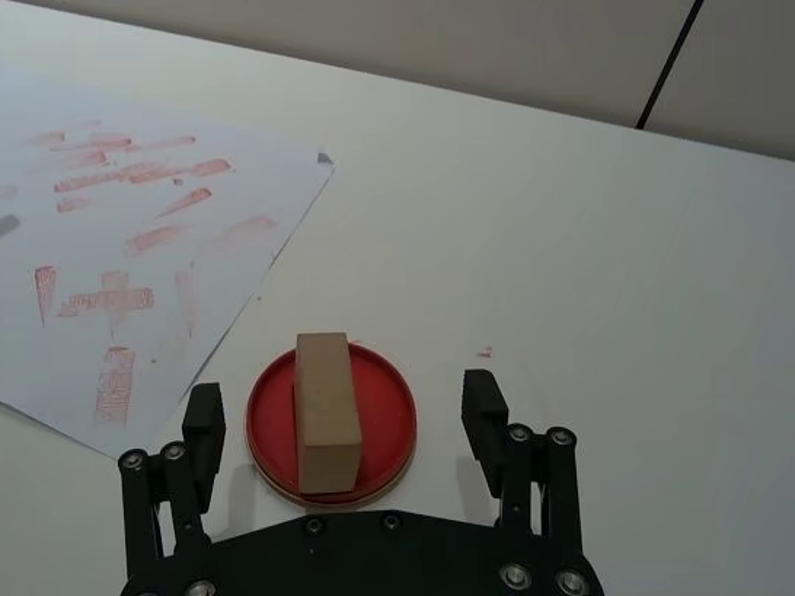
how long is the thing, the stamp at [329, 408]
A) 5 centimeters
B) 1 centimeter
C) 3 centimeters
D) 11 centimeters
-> A
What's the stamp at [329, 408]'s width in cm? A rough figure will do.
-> 2 centimeters
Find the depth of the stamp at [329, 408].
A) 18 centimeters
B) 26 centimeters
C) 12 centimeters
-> A
